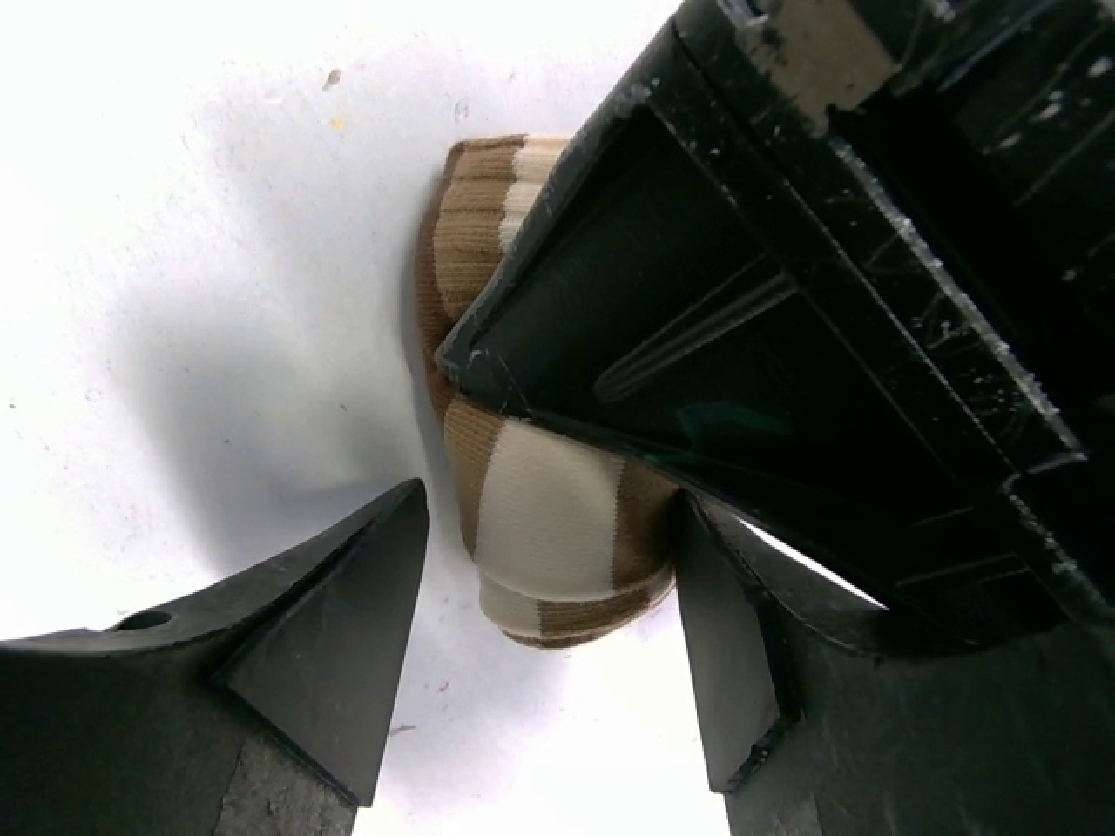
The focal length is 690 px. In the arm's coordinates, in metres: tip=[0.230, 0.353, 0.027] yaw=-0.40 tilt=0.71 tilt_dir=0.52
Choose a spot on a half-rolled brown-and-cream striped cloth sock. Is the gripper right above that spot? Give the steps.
Half-rolled brown-and-cream striped cloth sock: at (563, 521)
Where the gripper would land: (547, 499)
Error right in the image ~ -0.011 m (measured in the arm's xy plane; from this camera angle, the point appears right of the landing spot)
Error up in the image ~ 0.011 m (measured in the arm's xy plane; from this camera angle, the point appears below the landing spot)
Image right, in the arm's axes = (cos(yaw), sin(yaw)) = (cos(-0.40), sin(-0.40)) = (0.921, -0.389)
Image up, in the arm's axes = (-sin(yaw), cos(yaw)) = (0.389, 0.921)
Move = error right * image right + error up * image up = -0.011 * (0.921, -0.389) + 0.011 * (0.389, 0.921) = (-0.006, 0.014) m
Target = tip + move = (0.230, 0.353) + (-0.006, 0.014) = (0.224, 0.367) m
Length of the move = sqrt((-0.006)**2 + 0.014**2) = 0.015 m
Lined up (within 0.02 m)? 0.015 < 0.02, so yes
